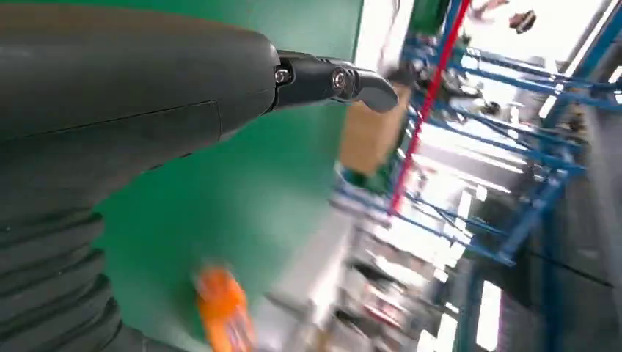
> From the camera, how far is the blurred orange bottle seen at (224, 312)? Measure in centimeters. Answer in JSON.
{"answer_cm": 51.2}
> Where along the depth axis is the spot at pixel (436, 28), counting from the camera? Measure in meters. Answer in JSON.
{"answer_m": 2.178}
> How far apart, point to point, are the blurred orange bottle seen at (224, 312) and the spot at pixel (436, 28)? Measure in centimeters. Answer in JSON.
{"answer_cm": 231.0}
